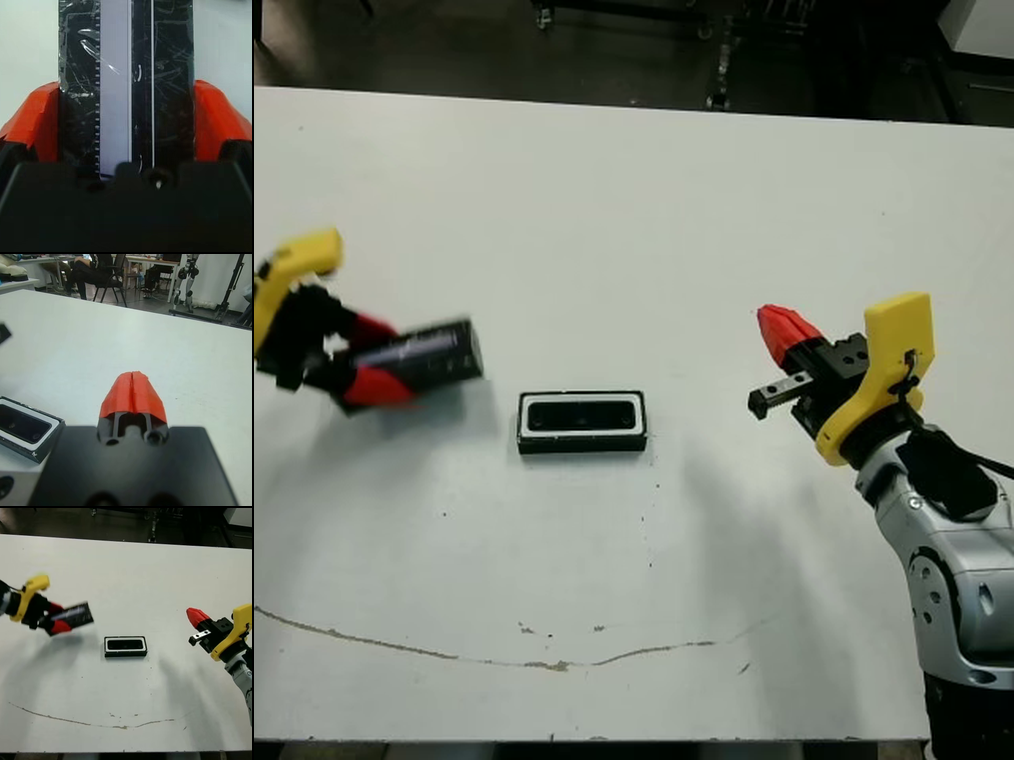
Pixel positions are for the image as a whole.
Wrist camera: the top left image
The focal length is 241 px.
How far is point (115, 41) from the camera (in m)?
0.112
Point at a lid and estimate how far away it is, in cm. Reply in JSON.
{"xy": [126, 61], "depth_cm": 11.1}
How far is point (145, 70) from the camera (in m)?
0.111
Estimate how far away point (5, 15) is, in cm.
16.3
